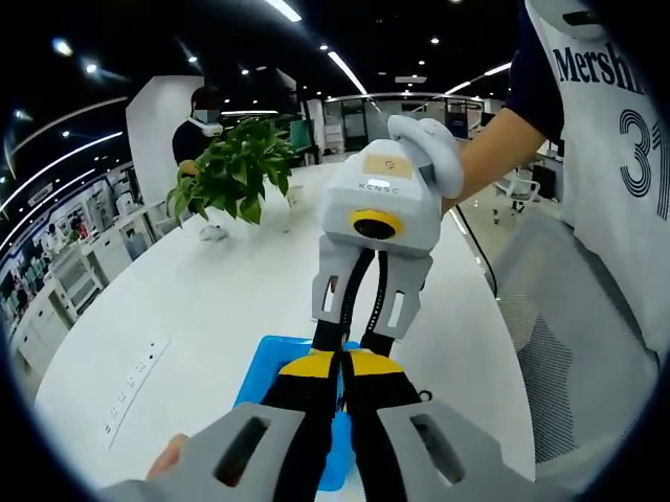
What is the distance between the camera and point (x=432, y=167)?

Approximately 0.111 meters.

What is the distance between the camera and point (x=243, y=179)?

Approximately 0.438 meters.

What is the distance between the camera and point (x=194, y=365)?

Approximately 0.261 meters.

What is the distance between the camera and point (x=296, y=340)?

Approximately 0.245 meters.

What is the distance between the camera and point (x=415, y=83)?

Approximately 4.292 meters.

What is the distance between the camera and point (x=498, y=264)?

Approximately 0.335 meters.

